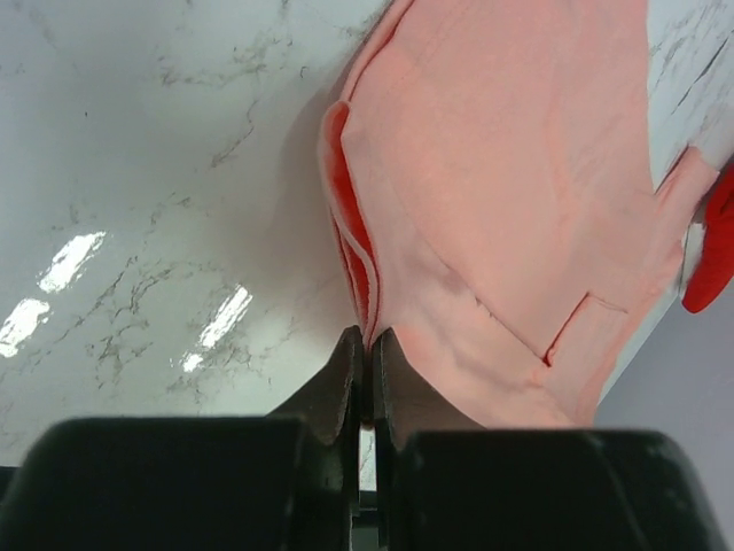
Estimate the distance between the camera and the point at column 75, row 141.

roughly 0.13 meters

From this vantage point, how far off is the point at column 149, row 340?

roughly 0.18 meters

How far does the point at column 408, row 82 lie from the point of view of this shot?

roughly 0.20 meters

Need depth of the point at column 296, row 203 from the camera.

roughly 0.19 meters

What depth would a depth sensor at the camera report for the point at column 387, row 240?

roughly 0.23 meters

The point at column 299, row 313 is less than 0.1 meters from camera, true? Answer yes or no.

no

